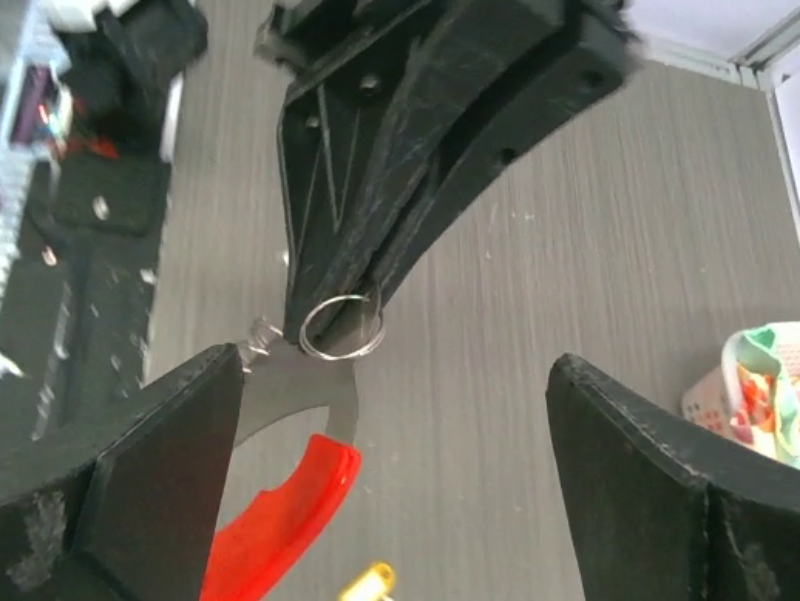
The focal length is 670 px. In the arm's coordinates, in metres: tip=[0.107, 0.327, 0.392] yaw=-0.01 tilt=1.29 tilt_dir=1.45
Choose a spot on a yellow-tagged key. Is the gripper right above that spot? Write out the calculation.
Yellow-tagged key: pixel (369, 589)
Spot straight below the gripper: (336, 405)
Gap right in the picture ~ 0.126 m
Gap up in the picture ~ -0.058 m
Picture right, in the arm's axes = (cos(yaw), sin(yaw)) = (cos(-0.01), sin(-0.01)) = (1.000, -0.010)
Picture up, in the arm's axes = (-sin(yaw), cos(yaw)) = (0.010, 1.000)
Move = gap right * picture right + gap up * picture up = 0.126 * (1.000, -0.010) + (-0.058) * (0.010, 1.000) = (0.125, -0.059) m
Target = tip + move = (0.107, 0.327) + (0.125, -0.059) = (0.232, 0.268) m
Distance to move = sqrt(0.125**2 + (-0.059)**2) = 0.138 m
Lined up (within 0.02 m)? 0.138 >= 0.02, so no
